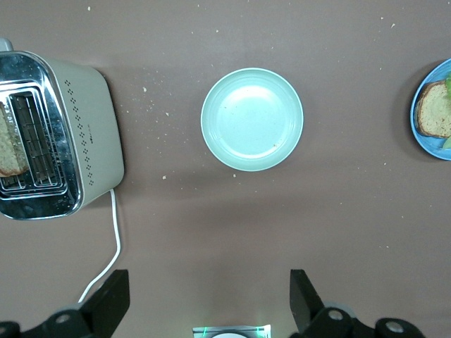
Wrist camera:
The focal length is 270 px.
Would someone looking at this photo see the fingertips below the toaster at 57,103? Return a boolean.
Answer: True.
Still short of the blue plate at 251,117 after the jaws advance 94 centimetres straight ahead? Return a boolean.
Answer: false
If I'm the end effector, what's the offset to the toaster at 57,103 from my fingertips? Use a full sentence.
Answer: The three-part move needed to put the fingertips on the toaster at 57,103 is 23.2 centimetres to the left, 13.9 centimetres up and 23.2 centimetres forward.
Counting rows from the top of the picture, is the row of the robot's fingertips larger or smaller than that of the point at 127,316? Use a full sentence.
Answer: The row number is smaller for the robot's fingertips.
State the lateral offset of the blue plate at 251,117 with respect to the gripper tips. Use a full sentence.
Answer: For the fingers to line up with the blue plate at 251,117, the hand should shift 5.6 centimetres to the right.
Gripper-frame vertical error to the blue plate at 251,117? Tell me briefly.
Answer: Move 13.6 centimetres up.
